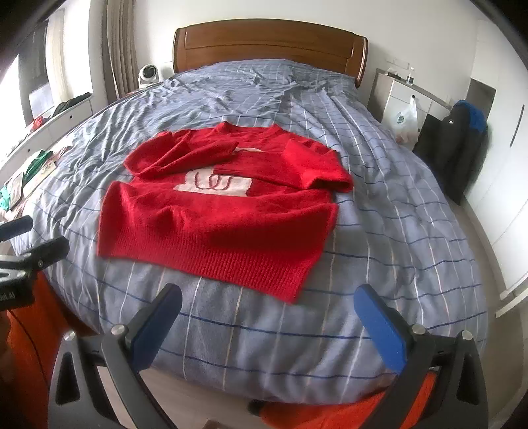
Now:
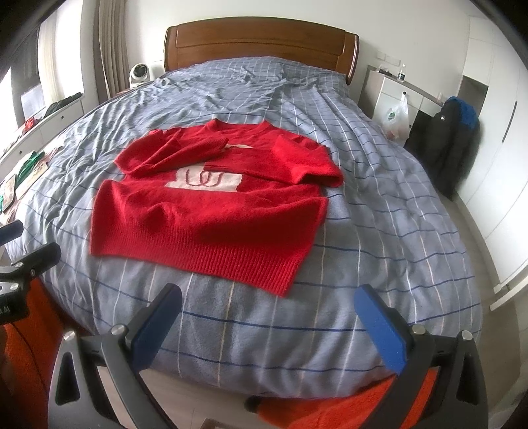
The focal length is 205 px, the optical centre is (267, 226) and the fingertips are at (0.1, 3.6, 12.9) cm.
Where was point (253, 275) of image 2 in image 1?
[262, 281]
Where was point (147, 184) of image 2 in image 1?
[156, 187]
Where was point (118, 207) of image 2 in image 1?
[126, 209]
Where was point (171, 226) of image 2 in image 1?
[180, 230]
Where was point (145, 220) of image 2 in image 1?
[154, 223]
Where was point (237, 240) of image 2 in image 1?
[247, 245]
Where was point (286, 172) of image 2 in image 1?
[296, 177]
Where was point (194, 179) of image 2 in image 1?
[203, 182]
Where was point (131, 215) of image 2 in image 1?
[140, 218]
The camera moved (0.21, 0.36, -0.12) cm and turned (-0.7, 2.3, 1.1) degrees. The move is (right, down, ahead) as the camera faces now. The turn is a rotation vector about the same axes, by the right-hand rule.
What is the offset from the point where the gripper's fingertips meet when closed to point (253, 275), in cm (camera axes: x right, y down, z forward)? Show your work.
In image 1: (262, 281)
Lens distortion: small
Corrected for the turn = (262, 281) rotated by (0.7, -2.3, -1.1) degrees = (255, 279)
Parallax in y = 279 - 275 = 4 px, too small to triangulate
Depth ≈ 20.2 cm
Right of the camera ≈ -1.4 cm
Down from the camera ≈ 5.0 cm
From the fingertips = (right, down, depth) - fingertips = (-1.4, 5.0, 20.2) - (0.1, 3.6, 12.9) = (-1.5, 1.4, 7.3) cm
Would closing now pinch that exact spot? no
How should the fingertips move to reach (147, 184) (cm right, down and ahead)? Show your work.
In image 1: (156, 187)
Lens distortion: too large to triangulate
Depth ≈ 26.1 cm
Right of the camera ≈ -17.7 cm
Down from the camera ≈ -6.1 cm
From the fingertips = (right, down, depth) - fingertips = (-17.7, -6.1, 26.1) - (0.1, 3.6, 12.9) = (-17.8, -9.7, 13.2) cm
Would closing now pinch that exact spot? no
